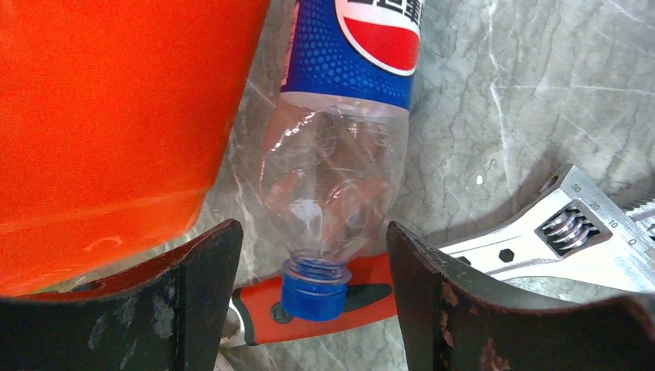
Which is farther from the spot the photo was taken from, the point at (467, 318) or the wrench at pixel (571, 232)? the wrench at pixel (571, 232)
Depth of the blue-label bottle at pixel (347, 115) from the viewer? 0.12 metres
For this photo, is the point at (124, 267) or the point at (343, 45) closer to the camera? the point at (343, 45)
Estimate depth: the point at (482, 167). 0.16 metres
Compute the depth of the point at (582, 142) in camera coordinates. 0.15 metres
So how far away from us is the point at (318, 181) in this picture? 0.13 metres
